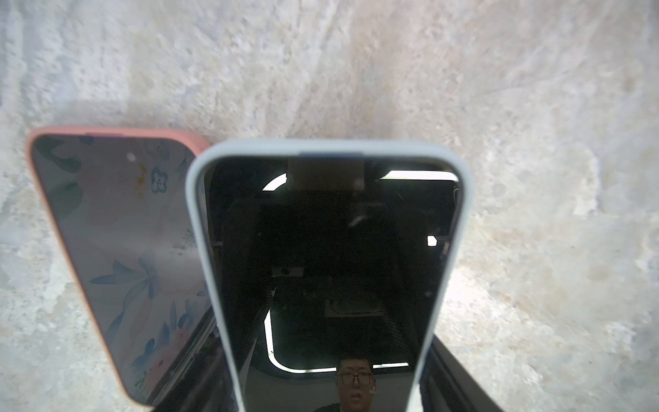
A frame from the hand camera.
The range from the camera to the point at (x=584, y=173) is 0.085 m.
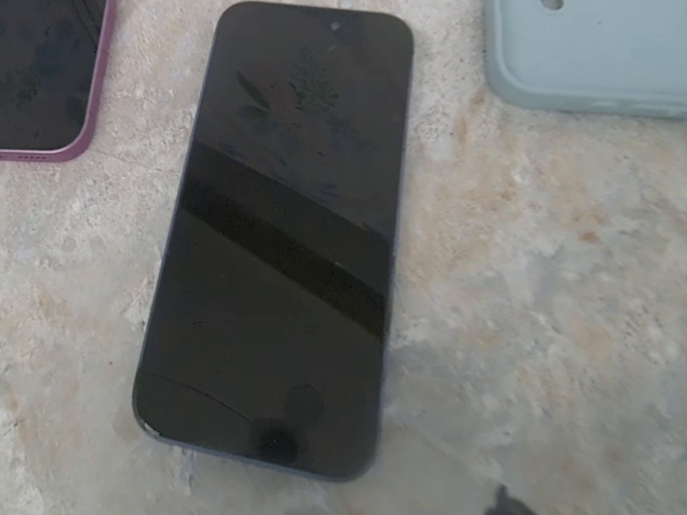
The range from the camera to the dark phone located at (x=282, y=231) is 0.176 m.
